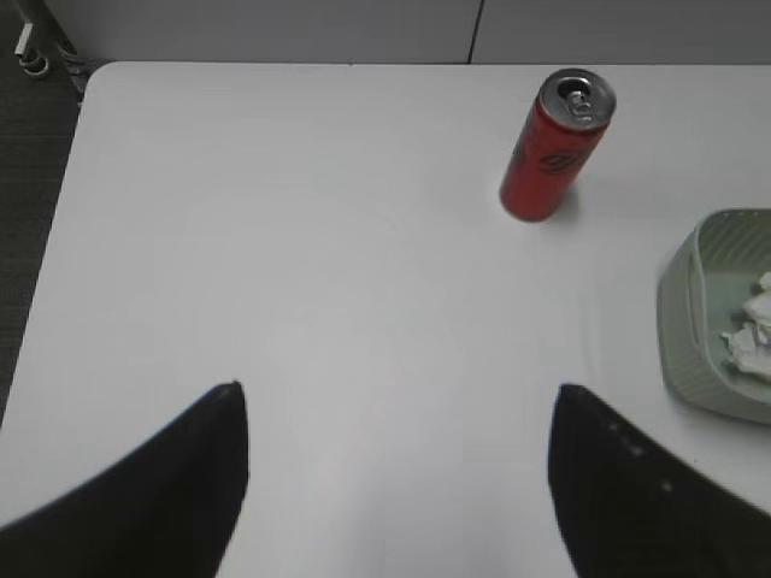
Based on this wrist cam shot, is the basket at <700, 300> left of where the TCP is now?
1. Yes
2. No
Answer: 2
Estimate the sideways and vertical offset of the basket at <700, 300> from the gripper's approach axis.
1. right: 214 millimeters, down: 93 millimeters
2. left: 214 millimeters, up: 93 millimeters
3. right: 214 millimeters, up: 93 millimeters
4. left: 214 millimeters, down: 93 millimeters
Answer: 1
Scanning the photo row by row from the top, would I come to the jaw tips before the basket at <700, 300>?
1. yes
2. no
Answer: 2
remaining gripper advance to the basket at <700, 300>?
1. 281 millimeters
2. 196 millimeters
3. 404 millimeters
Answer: 1
